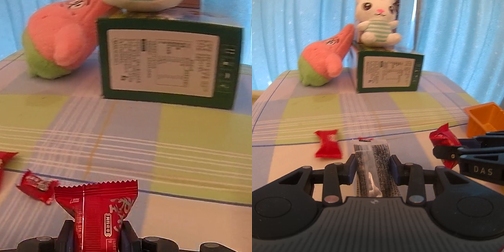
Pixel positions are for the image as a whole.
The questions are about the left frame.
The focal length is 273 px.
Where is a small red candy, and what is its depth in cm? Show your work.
Location: (35, 186)
Edges: (33, 198), (40, 177)
Apparent size = √((40 − 33)² + (198 − 177)²) = 22 px
Physical size ≈ 2.3 cm
Depth = focal length × physical size ÷ apparent size = 273 × 2.3 ÷ 22 = 28.5 cm
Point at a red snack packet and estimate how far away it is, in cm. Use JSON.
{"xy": [99, 230], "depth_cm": 12.7}
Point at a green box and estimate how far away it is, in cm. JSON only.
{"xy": [168, 63], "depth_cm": 34.6}
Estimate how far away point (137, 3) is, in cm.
32.3
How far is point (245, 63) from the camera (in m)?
0.526
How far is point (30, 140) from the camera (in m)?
0.345
